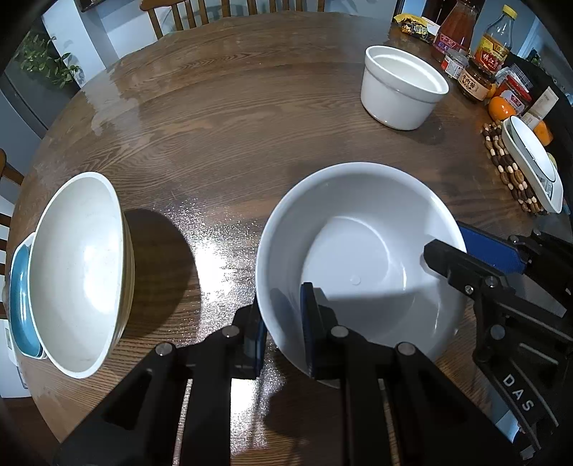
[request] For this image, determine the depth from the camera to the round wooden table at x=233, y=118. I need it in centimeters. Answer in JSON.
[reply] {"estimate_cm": 18.1}
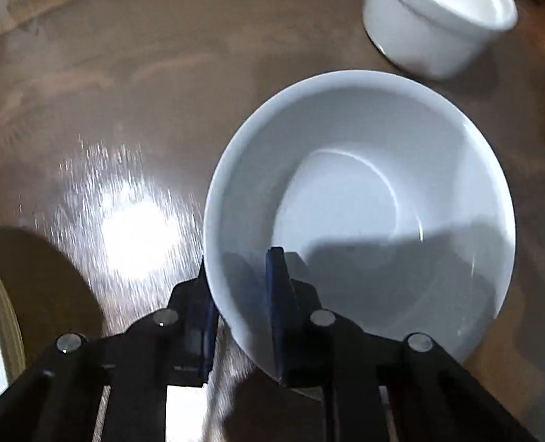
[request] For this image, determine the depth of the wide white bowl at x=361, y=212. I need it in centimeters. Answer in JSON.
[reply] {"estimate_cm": 13.7}
